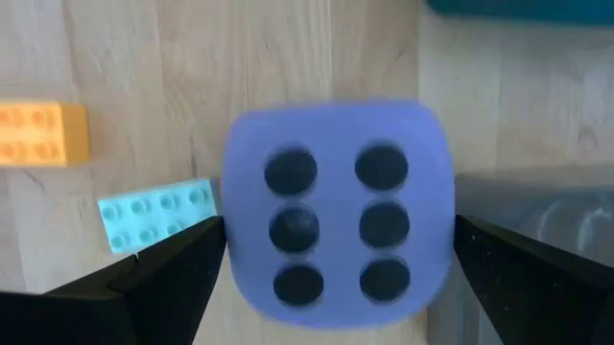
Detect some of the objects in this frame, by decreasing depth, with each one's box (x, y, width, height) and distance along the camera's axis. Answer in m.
- teal object: [98, 179, 119, 75], 0.168 m
- orange toy brick: [0, 103, 89, 64], 0.152 m

